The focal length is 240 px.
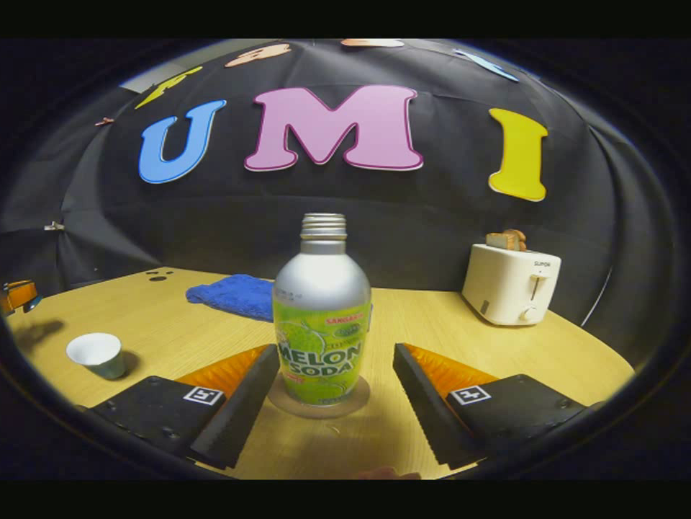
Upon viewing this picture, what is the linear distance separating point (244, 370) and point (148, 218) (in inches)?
25.89

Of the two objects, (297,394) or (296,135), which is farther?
(296,135)

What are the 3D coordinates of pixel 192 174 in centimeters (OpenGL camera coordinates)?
(-39.6, 25.6, -46.4)

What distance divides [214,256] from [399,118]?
1.990ft

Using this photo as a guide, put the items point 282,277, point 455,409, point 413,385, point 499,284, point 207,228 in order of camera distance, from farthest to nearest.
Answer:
1. point 207,228
2. point 499,284
3. point 282,277
4. point 413,385
5. point 455,409

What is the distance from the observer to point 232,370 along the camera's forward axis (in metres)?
0.10

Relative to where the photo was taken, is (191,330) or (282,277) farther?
(191,330)

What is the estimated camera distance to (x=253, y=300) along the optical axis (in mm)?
378

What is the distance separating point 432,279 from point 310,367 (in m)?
0.47

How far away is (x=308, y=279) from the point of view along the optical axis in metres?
0.14

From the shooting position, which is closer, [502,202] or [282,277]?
[282,277]

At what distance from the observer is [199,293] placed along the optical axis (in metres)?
0.38

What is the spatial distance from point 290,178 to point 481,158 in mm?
438

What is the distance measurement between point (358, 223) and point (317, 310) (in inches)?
15.49

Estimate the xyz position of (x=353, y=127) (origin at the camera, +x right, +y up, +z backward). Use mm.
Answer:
(20, 320, -417)

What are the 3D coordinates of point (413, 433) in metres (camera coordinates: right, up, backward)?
(0.063, -0.175, -0.142)

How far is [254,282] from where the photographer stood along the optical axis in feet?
1.60

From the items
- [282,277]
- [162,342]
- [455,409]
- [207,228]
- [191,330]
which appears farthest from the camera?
[207,228]

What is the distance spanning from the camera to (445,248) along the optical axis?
50.6 cm

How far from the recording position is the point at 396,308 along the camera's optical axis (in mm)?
453

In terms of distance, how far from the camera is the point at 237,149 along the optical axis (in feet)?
1.46

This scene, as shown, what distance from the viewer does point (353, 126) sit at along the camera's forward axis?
416 mm

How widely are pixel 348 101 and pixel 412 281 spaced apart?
51.1cm
